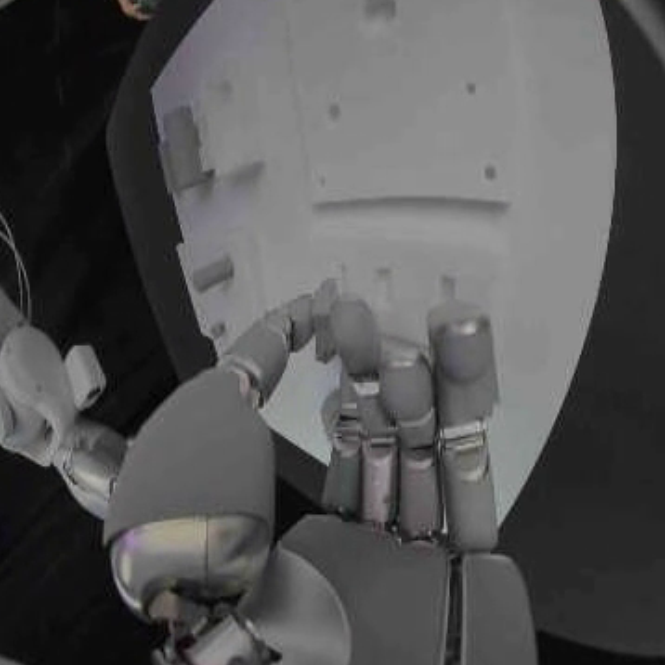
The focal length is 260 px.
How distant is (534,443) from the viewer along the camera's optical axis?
0.427 feet

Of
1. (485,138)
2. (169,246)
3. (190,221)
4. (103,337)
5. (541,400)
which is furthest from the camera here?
(103,337)

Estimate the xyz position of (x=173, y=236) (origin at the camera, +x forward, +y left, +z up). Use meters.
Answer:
(0.276, 0.197, 0.102)

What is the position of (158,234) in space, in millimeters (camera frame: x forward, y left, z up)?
(290, 233, 114)

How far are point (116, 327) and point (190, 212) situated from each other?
0.88m

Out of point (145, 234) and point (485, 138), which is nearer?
point (485, 138)

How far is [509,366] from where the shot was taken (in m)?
0.13

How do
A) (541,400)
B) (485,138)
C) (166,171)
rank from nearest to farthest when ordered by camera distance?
(485,138), (541,400), (166,171)

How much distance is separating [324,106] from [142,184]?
29.7 cm

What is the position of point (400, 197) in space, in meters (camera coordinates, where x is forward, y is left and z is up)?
(0.129, -0.037, 0.058)

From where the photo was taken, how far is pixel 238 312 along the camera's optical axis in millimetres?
227

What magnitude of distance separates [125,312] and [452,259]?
3.601ft

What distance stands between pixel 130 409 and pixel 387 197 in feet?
3.98

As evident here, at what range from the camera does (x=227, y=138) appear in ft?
0.50

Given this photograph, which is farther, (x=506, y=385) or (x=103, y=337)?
(x=103, y=337)

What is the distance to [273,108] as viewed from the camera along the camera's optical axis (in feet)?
0.47

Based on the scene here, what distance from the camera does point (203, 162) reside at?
17.9cm

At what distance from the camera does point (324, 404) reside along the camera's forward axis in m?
0.22

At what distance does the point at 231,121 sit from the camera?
14.6 cm

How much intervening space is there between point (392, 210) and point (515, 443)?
14.2 centimetres

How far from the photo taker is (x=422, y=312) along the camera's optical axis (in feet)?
0.45

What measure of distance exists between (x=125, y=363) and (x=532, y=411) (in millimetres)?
1198
